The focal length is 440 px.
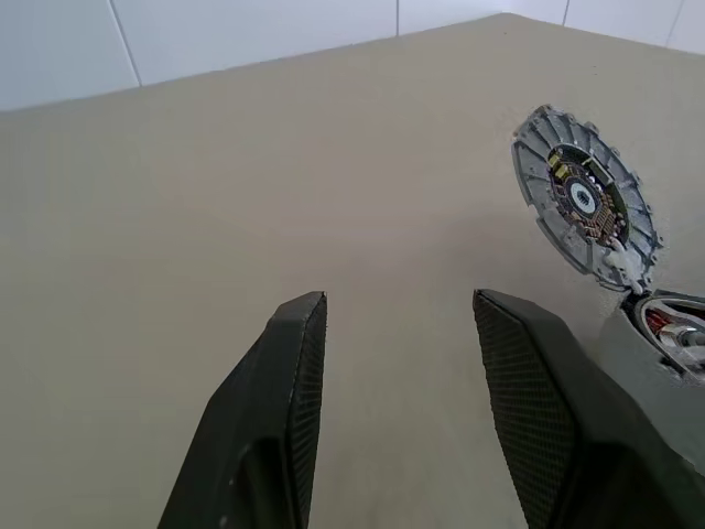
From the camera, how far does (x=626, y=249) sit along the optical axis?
18.6 centimetres

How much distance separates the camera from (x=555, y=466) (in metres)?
0.063

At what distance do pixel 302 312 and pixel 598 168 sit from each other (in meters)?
0.176

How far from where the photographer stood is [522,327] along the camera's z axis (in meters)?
0.075

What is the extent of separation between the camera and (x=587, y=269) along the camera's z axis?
186 millimetres

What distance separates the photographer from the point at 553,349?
0.070 m

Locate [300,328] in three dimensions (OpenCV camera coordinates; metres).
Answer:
(-0.009, 0.011, 0.077)

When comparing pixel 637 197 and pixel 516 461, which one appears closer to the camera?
pixel 516 461

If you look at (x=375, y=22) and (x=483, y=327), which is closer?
(x=483, y=327)

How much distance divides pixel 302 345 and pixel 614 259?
0.164m

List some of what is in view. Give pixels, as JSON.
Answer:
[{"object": "segmented ring", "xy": [581, 203]}]

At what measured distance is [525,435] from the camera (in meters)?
0.072

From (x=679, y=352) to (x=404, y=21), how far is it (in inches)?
29.70

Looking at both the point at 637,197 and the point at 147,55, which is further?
the point at 147,55

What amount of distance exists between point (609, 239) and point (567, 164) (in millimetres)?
39

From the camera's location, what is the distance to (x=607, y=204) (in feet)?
0.633

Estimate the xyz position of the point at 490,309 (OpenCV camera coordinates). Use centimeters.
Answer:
(2.9, 0.9, 9.1)

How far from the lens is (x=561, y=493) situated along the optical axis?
0.062 meters
